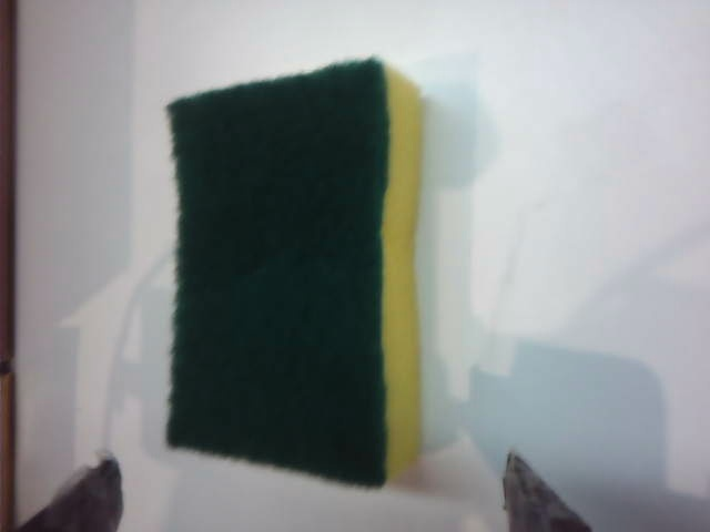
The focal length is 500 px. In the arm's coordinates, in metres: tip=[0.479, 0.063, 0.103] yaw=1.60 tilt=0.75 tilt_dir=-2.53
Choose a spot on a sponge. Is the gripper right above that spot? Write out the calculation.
Sponge: at (296, 324)
Where the gripper would land: (395, 417)
Offset right in the image ≈ -0.027 m
Offset up in the image ≈ 0.023 m
Image right, in the arm's axes = (cos(yaw), sin(yaw)) = (cos(1.60), sin(1.60)) = (-0.029, 1.000)
Image up, in the arm's axes = (-sin(yaw), cos(yaw)) = (-1.000, -0.029)
Move = offset right * image right + offset up * image up = -0.027 * (-0.029, 1.000) + 0.023 * (-1.000, -0.029) = (-0.022, -0.028) m
New position = tip + move = (0.479, 0.063) + (-0.022, -0.028) = (0.457, 0.035) m
Length of the move = sqrt((-0.022)^2 + (-0.028)^2) = 0.036 m
Lined up (within 0.02 m)? 0.036 >= 0.02, so no
